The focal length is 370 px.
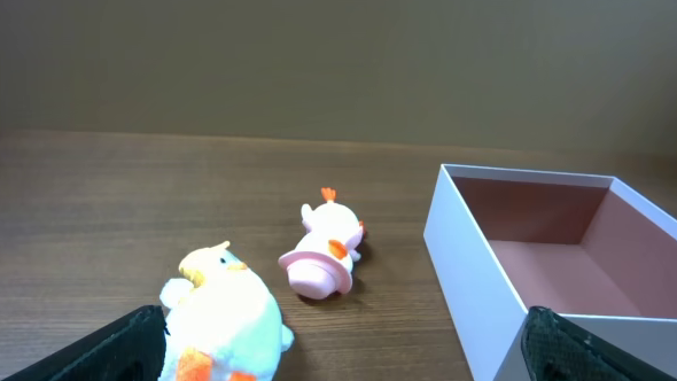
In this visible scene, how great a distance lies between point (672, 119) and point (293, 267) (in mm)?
777

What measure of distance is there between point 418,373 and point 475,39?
496 millimetres

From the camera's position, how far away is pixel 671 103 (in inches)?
25.74

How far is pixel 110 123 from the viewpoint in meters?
0.586

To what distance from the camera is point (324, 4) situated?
52.4 centimetres

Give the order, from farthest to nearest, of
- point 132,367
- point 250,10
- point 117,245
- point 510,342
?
point 250,10 → point 117,245 → point 510,342 → point 132,367

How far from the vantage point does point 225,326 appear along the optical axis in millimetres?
214

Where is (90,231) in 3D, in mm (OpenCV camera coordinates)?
(-251, 41, 379)

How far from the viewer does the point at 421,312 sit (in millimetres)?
321

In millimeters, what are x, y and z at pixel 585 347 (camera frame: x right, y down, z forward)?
(48, 30, 70)

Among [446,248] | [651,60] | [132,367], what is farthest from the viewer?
[651,60]

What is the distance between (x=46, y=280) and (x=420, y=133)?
0.536 meters

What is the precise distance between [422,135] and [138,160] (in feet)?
1.457

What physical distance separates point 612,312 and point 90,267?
479mm

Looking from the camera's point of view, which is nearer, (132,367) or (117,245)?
(132,367)

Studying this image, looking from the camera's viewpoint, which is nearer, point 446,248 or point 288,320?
point 288,320

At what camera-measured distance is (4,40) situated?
0.516 meters

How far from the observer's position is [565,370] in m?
0.076

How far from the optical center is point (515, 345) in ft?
0.722

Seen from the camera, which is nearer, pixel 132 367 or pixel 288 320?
pixel 132 367

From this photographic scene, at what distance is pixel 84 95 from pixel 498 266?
2.009 feet

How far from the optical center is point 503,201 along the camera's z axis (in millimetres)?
390

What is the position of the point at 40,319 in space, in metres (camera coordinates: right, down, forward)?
(-0.226, 0.098, 0.285)
